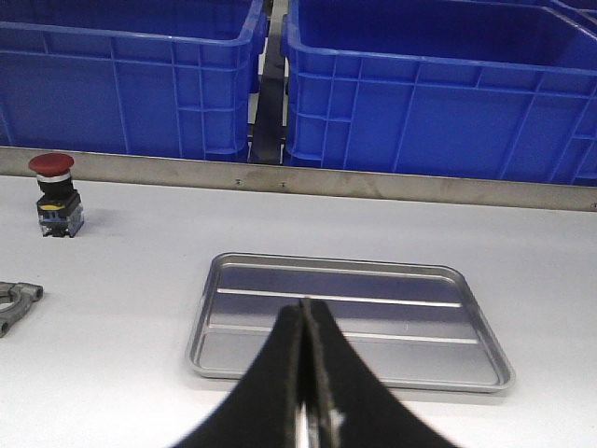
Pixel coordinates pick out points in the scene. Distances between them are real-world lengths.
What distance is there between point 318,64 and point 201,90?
133 mm

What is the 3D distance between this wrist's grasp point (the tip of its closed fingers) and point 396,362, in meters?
0.250

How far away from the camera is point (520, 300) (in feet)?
1.399

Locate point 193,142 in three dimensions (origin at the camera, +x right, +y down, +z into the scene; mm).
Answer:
(-124, -86, 561)

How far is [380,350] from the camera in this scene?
0.352 metres

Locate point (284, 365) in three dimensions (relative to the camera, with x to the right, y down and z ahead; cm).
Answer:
(-0.2, 2.8, 8.4)

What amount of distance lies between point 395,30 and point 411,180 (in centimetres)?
33.0

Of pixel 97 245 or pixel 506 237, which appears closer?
pixel 97 245

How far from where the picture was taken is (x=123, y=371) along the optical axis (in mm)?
321

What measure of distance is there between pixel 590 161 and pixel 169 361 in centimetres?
54.5

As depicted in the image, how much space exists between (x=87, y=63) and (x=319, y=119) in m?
0.263

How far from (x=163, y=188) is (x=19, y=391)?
1.010 ft

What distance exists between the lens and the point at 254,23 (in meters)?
0.547

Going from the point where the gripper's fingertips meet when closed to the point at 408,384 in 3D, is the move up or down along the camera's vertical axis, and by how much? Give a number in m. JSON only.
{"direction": "down", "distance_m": 0.087}

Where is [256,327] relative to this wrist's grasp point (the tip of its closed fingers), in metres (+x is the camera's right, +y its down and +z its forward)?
(-0.034, 0.058, 0.248)

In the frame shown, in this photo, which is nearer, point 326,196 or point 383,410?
point 383,410

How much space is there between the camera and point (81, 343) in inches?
13.42

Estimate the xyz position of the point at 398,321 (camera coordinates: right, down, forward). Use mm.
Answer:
(86, 90, 383)

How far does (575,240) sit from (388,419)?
1.823 ft

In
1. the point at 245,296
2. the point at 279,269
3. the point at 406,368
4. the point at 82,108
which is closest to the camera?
the point at 406,368

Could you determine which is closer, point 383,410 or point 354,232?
point 383,410

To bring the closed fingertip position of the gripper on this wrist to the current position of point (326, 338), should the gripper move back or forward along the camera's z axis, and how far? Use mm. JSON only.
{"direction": "back", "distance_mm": 24}

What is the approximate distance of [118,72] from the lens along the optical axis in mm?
508

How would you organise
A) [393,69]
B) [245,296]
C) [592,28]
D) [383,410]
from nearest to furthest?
[383,410], [245,296], [393,69], [592,28]

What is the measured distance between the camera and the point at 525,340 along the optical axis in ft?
1.245

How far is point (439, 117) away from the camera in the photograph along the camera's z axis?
0.539 meters

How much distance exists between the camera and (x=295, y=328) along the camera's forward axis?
98 mm
